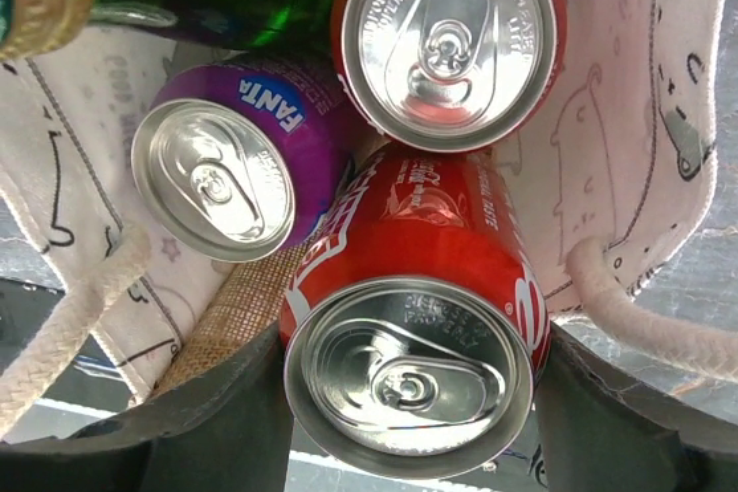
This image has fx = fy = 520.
**how wide would u say the red soda can at (x=416, y=330) is
I need it in inches.**
Best guess: 2.4 in.

**What would a ruler say the red soda can at (x=416, y=330) is, lengthwise (inches)?**
It comes to about 3.3 in.

**What distance is the green bottle from the camera at (inches)?**
It's about 5.3 in away.

